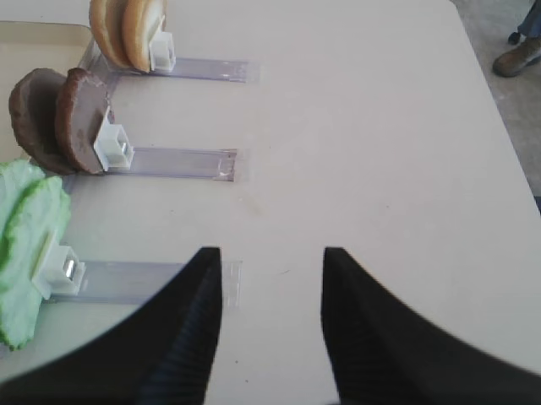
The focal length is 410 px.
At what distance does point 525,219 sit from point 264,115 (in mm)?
278

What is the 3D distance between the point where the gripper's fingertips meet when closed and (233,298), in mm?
217

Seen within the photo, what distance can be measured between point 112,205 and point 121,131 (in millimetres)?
69

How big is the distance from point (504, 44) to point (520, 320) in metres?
2.195

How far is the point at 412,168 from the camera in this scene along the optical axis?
0.421 metres

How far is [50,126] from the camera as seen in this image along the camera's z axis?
0.350 metres

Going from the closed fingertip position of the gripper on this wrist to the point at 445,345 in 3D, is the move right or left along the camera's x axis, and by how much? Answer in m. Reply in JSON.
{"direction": "right", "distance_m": 0.029}

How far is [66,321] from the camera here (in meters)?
0.311

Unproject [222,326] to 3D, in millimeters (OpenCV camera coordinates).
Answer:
(-38, 104, 314)

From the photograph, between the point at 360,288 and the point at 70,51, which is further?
the point at 70,51

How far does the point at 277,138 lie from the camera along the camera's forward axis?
0.436 metres

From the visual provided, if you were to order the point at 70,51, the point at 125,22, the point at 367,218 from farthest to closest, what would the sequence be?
1. the point at 70,51
2. the point at 125,22
3. the point at 367,218

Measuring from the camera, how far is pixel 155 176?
398 millimetres

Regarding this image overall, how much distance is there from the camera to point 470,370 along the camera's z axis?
6.0 cm

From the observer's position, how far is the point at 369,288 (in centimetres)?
9.3

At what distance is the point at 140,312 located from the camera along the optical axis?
0.082 m

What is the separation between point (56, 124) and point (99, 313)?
15.0cm

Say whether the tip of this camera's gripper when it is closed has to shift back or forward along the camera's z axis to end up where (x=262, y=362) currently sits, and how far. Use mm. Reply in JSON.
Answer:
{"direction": "forward", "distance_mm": 180}

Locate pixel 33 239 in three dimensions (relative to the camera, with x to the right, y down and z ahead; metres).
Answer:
(-0.157, 0.033, 0.273)

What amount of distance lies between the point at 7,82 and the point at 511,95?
6.481 feet

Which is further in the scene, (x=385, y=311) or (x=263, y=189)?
(x=263, y=189)

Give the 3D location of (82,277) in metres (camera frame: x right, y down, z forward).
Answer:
(-0.152, 0.070, 0.332)

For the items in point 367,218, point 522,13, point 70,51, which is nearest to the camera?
point 367,218

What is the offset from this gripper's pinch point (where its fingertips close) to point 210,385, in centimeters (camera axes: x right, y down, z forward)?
(-4.3, 10.3, 16.9)

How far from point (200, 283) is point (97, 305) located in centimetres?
26.5

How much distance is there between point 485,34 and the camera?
215.4 cm

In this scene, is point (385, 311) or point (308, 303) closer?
point (385, 311)
